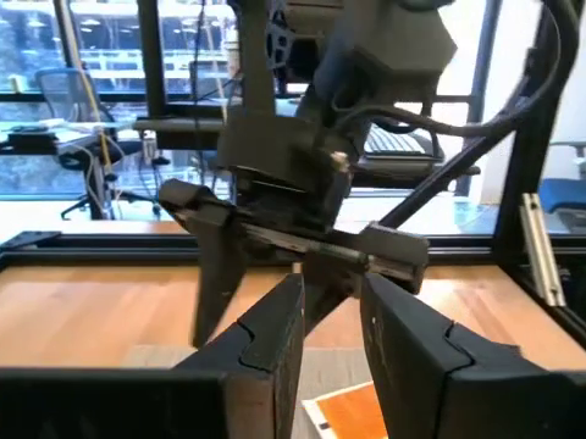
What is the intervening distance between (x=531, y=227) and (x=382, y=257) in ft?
1.344

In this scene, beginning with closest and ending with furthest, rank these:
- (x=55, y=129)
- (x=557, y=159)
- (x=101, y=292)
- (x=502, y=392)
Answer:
(x=502, y=392) < (x=101, y=292) < (x=55, y=129) < (x=557, y=159)

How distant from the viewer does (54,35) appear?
9.510 feet

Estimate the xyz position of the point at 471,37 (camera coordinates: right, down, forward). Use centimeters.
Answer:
(135.4, -138.1, 295.9)

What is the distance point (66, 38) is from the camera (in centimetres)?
286.6

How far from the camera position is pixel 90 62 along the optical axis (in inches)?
115.48

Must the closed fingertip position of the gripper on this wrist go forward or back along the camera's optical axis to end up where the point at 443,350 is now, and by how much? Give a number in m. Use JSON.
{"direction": "back", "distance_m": 0.046}

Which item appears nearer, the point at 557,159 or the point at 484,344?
the point at 484,344

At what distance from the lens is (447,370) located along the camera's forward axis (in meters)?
0.058

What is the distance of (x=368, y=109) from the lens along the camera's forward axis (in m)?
0.234

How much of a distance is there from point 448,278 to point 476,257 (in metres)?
0.071

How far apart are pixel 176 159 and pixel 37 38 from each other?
2.747 meters

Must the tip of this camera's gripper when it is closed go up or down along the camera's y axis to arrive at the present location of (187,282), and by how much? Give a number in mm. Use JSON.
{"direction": "down", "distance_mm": 65}

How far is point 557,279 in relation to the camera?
0.490m

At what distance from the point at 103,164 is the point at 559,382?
2.151 metres

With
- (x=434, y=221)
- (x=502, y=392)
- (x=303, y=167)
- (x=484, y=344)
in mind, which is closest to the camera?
(x=502, y=392)

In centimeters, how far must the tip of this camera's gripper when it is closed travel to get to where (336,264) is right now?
11.7

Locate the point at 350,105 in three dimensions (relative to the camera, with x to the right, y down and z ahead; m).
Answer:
(0.035, -0.069, 0.239)

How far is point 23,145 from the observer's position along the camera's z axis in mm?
1596

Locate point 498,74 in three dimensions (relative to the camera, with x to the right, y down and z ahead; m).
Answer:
(1.518, -1.067, 2.880)

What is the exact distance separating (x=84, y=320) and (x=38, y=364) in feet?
0.245

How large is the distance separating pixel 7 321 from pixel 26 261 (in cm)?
14.7

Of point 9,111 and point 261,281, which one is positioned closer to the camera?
point 261,281

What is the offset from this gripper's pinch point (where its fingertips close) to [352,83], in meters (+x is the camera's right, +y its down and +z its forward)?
(0.023, -0.099, 0.120)

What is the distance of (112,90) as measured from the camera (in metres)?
3.002

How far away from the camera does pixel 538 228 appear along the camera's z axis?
0.521 m

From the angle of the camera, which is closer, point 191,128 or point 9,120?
point 191,128
